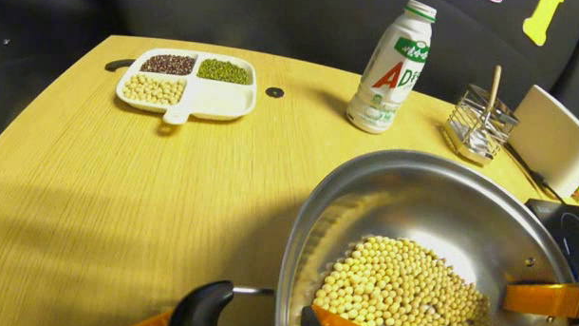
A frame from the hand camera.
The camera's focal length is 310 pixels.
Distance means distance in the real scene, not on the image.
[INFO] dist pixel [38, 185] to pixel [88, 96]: 15.4 cm
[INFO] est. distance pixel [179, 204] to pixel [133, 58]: 30.4 cm
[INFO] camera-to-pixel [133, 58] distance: 38.1 cm
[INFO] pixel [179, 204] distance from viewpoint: 21.9 cm
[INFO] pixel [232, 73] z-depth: 38.3 cm
